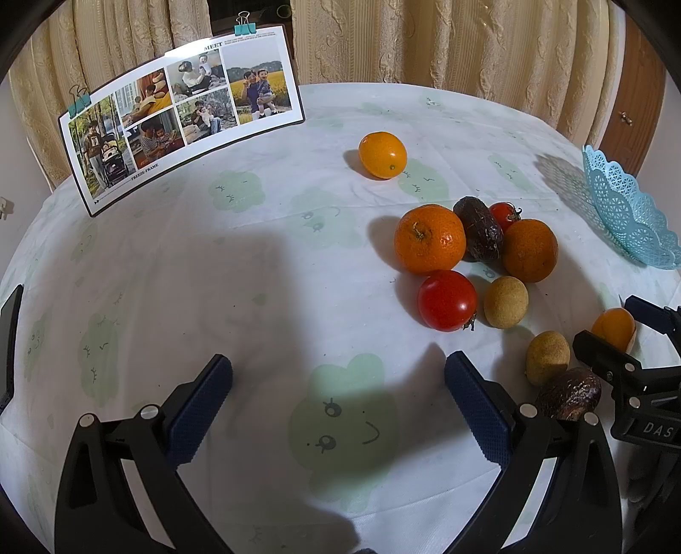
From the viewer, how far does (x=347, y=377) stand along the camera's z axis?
0.358 ft

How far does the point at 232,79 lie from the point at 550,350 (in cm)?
36.5

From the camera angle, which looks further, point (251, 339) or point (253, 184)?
point (253, 184)

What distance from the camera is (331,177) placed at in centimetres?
20.1

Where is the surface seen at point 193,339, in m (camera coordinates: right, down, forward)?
(-0.076, 0.030, 0.120)

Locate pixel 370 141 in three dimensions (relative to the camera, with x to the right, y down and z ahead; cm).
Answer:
(2.6, -10.9, 18.3)

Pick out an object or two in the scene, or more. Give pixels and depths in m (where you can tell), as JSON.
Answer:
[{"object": "clipped photo card", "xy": [178, 114], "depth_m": 0.207}, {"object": "clothed table", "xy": [255, 264], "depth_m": 0.148}, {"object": "lone kumquat", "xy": [381, 154], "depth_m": 0.181}, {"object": "wooden door", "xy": [629, 111]}, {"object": "dark avocado", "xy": [478, 227], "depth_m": 0.124}]

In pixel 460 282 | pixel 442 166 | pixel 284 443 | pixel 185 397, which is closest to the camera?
pixel 185 397

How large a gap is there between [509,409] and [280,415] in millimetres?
88

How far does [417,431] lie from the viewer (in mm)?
94

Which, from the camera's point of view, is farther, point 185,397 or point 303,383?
point 303,383

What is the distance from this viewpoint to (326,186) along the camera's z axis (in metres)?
0.193

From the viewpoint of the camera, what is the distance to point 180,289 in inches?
5.46

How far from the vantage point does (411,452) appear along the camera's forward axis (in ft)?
0.290

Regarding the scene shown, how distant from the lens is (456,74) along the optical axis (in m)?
0.505

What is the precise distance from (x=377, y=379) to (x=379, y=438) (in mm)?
26

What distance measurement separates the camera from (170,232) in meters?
0.170

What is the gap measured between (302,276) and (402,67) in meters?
0.711
